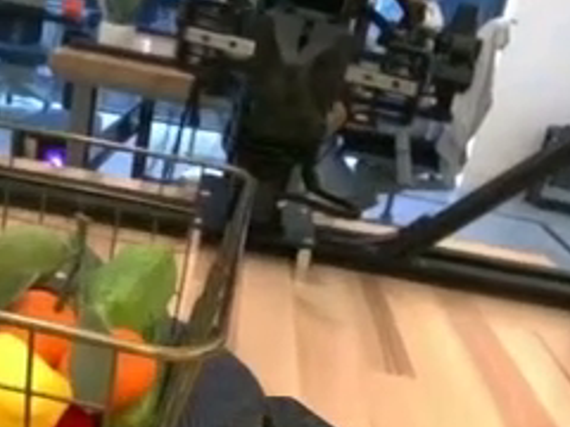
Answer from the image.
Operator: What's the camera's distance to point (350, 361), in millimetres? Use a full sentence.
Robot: Along the camera's viewing axis, point (350, 361) is 564 millimetres out.
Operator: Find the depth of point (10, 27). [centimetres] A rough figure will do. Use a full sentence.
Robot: In this image, the depth of point (10, 27) is roughly 418 centimetres.
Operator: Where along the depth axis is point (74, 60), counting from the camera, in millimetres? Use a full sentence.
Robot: The distance between the lens and point (74, 60) is 2016 millimetres.
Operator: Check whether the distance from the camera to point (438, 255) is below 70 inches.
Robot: yep
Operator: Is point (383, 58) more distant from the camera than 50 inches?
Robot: nope
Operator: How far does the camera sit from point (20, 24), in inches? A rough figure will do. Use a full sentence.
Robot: The z-distance from the camera to point (20, 24) is 164 inches.
